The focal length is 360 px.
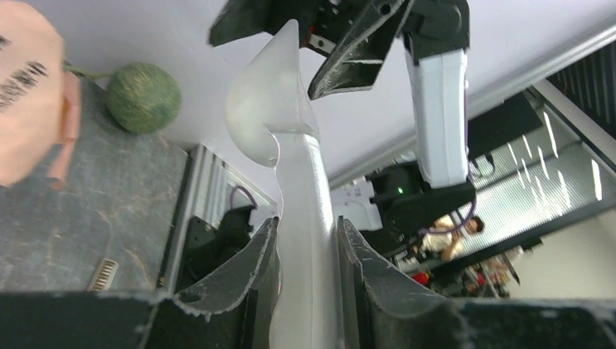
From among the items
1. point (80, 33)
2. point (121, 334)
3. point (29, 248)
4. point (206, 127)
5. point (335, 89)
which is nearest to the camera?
point (121, 334)

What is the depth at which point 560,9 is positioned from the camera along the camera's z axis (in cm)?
67.5

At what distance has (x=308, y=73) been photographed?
714mm

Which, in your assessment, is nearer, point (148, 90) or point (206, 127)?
point (148, 90)

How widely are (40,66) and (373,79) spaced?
0.973ft

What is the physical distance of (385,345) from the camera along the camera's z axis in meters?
0.053

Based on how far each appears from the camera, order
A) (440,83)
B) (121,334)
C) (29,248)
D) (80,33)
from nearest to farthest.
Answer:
1. (121,334)
2. (440,83)
3. (29,248)
4. (80,33)

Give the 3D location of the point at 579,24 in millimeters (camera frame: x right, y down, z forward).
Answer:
(539, -298, 697)

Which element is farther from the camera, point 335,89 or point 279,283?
point 335,89

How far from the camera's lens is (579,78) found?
3818 millimetres

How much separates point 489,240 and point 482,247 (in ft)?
0.373

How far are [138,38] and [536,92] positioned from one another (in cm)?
497.2

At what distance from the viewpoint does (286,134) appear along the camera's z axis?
16.5 cm

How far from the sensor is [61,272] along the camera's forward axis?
438mm

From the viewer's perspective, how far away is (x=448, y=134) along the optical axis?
434 mm

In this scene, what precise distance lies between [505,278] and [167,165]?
4295 millimetres

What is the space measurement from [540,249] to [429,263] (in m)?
1.208

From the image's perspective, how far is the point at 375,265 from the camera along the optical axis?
91 mm

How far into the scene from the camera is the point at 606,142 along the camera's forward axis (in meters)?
3.697

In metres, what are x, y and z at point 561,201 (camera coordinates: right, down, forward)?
(2.776, 0.291, 3.832)

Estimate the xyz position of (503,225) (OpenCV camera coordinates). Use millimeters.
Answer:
(2215, 583, 3988)

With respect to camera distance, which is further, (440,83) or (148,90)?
(148,90)

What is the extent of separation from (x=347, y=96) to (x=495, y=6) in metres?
0.322
